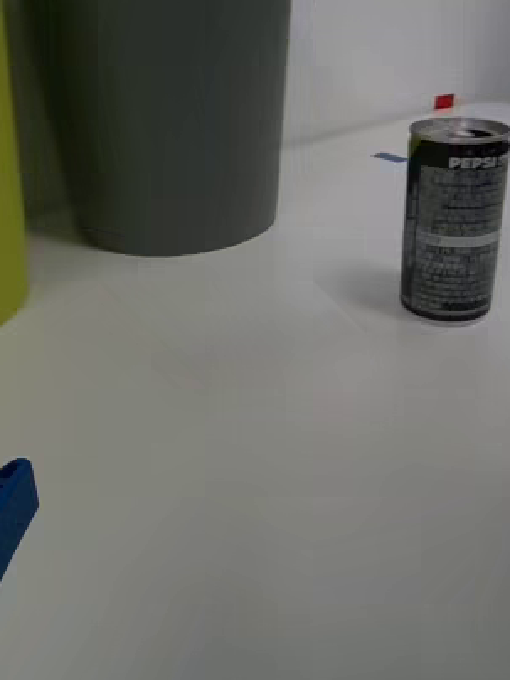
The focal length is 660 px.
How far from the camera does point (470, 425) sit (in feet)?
0.944

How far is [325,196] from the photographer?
22.21 inches

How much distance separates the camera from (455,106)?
0.870 metres

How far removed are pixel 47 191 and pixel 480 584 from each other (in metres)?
0.458

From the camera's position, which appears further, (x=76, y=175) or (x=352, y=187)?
(x=352, y=187)

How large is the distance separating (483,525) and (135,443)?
14.3 cm

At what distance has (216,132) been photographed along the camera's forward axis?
42.0 centimetres

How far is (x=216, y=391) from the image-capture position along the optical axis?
12.53 inches

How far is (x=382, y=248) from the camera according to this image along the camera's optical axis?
1.508ft

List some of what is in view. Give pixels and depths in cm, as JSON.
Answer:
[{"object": "can", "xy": [455, 219], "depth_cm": 32.8}, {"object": "gray bin", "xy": [160, 63], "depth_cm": 38.7}]

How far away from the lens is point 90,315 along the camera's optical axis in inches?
15.41

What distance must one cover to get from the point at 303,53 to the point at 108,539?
1.908 ft

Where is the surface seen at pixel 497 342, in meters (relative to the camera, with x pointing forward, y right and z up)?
(0.345, 0.128, -0.001)

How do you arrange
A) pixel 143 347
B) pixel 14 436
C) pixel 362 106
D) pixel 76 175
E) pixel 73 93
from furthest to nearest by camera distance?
1. pixel 362 106
2. pixel 76 175
3. pixel 73 93
4. pixel 143 347
5. pixel 14 436

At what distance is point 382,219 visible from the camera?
0.510m

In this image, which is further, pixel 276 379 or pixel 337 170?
pixel 337 170

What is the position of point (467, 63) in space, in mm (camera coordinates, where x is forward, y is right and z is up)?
(856, 288, 376)

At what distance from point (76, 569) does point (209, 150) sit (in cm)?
28.0
